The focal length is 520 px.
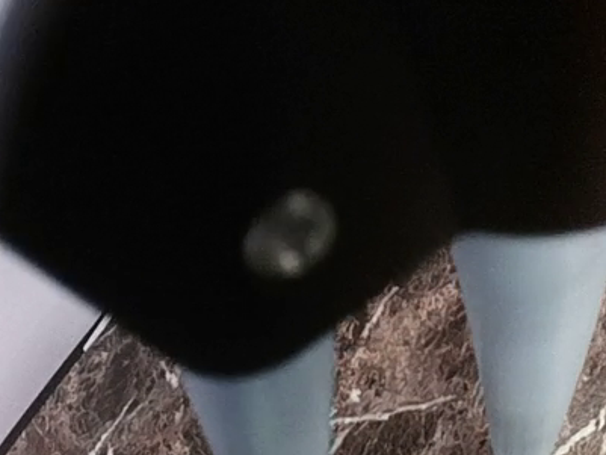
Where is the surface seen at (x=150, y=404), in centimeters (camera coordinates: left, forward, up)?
(11.5, 36.6, -13.4)

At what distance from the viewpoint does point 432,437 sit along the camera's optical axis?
0.924 feet

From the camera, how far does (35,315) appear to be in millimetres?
407

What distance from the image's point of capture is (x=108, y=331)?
1.393 feet

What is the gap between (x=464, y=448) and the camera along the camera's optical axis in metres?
0.271

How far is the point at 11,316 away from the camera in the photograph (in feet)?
1.279

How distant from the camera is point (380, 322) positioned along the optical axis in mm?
340

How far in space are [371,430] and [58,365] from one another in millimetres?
303

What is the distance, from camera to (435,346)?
31.5cm

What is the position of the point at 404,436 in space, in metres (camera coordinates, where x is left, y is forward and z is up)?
(-0.060, 0.289, -0.124)

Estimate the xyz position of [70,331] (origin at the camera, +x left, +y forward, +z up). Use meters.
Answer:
(0.213, 0.437, -0.096)

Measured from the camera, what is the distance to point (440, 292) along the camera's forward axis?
1.103 feet

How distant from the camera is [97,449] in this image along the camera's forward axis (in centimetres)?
35.6
